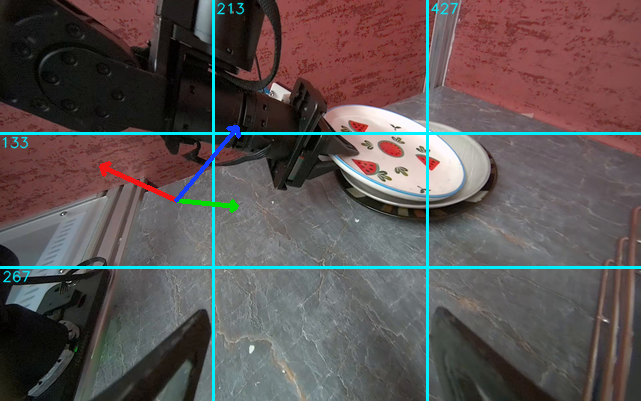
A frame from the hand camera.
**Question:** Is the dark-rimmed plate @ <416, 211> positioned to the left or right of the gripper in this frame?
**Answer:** Right

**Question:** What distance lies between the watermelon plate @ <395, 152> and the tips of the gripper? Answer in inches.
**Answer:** 10.8 inches

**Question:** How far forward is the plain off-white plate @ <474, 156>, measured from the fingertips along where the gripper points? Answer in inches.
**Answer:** 9.3 inches

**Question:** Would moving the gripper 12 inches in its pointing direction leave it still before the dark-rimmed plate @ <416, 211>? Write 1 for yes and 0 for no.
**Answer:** 0

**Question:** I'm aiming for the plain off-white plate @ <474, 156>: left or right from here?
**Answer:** Right

